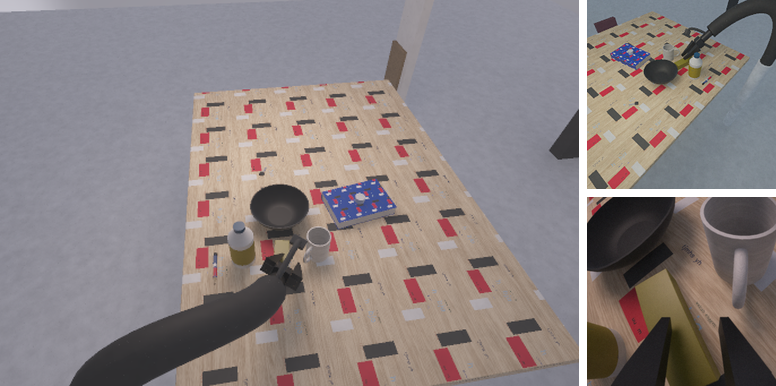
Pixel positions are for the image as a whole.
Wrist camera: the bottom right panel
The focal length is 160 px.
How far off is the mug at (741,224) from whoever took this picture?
It's roughly 15.3 centimetres from the lens.

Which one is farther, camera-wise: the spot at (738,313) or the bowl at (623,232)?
The bowl at (623,232) is further away.

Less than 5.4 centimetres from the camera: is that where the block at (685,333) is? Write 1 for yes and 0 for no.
0

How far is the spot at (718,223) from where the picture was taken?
14.7 centimetres.

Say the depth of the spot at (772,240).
Depth: 9.7 centimetres.

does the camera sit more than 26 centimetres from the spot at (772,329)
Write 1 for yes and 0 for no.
0

